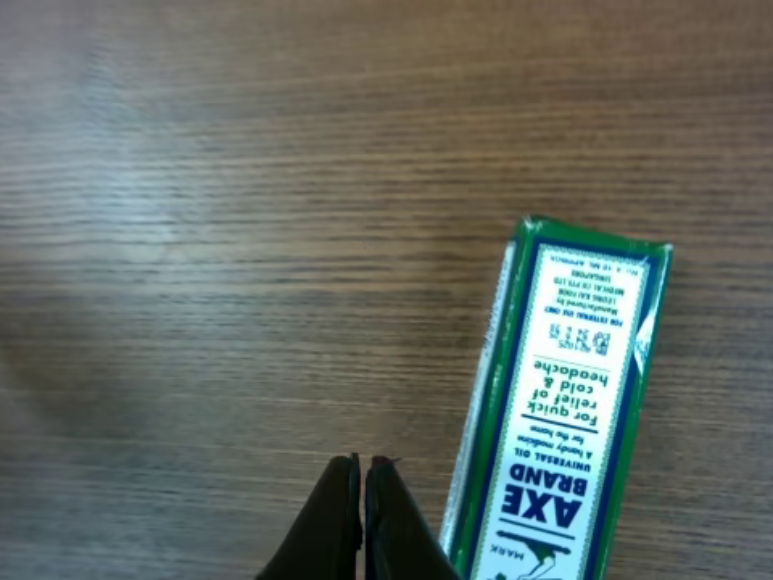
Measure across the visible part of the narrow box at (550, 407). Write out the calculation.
Actual size ≈ 3.5 cm
Endpoints: (474, 391), (636, 426)
Apparent size = √((636 - 474)² + (426 - 391)²) = 166 px
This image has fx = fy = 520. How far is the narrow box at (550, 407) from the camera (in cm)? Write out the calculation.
Distance = focal length × actual size / apparent size = 520 × 3.5 / 166 = 11.0 cm
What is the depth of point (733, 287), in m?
0.135
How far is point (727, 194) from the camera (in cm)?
13.5
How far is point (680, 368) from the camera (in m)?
0.136
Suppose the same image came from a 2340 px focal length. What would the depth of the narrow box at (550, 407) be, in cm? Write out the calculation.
Distance = focal length × actual size / apparent size = 2340 × 3.5 / 166 = 49.3 cm
